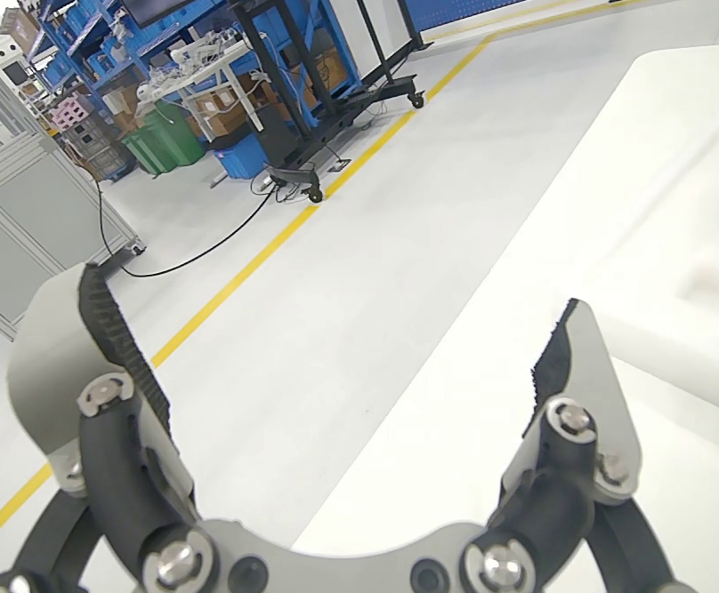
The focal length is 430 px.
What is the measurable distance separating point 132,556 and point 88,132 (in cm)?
607.9

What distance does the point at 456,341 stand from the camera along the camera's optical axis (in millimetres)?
398

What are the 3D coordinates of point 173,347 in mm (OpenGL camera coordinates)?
(-778, -213, -1757)

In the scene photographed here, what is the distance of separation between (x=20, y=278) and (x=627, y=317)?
291.4cm

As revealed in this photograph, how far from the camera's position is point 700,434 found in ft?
0.88

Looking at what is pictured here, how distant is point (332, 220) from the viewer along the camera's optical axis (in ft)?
6.49

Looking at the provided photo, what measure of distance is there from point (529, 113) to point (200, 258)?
182.3 centimetres

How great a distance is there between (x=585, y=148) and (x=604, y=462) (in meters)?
0.55

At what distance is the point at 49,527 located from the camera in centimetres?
7.6

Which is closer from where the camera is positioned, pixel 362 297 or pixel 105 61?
pixel 362 297

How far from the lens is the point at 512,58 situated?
253.8cm

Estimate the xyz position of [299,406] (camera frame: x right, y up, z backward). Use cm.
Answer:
(-17.6, -32.3, -125.2)

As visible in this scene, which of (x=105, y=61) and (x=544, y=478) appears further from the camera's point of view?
(x=105, y=61)

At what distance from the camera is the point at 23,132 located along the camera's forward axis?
2.25m

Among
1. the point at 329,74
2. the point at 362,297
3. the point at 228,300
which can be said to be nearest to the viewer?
the point at 362,297

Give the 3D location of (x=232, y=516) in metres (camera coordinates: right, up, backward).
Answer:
(-0.324, -0.563, -1.083)

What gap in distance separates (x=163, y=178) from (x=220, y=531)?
15.151 feet

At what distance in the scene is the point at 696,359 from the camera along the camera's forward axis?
28.2 cm

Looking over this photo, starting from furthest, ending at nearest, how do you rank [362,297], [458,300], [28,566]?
[362,297] → [458,300] → [28,566]

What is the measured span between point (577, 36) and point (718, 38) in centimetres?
78.0

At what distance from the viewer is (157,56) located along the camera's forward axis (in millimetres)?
3537

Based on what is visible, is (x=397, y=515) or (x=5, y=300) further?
(x=5, y=300)

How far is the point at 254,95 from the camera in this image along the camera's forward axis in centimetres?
259.0
